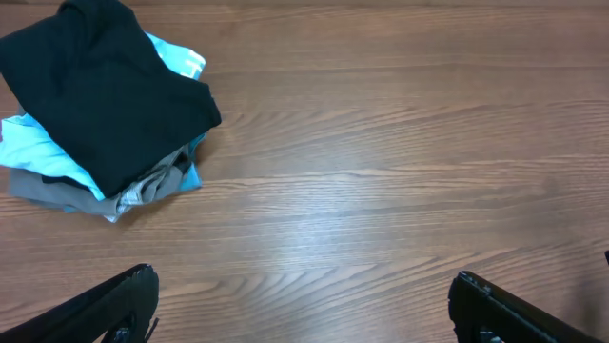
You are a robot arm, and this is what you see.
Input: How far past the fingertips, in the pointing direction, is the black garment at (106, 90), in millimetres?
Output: ~320 millimetres
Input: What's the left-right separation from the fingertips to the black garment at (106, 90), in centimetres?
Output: 25.1 centimetres to the left
